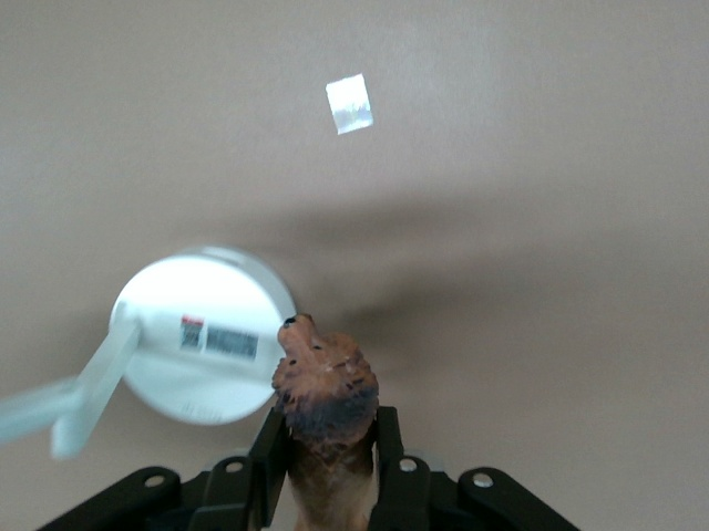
For the phone at x=349, y=104, the width is 24 mm.
Comparing the phone at x=349, y=104 with the lion statue at x=325, y=387, the object at greater depth is the phone.
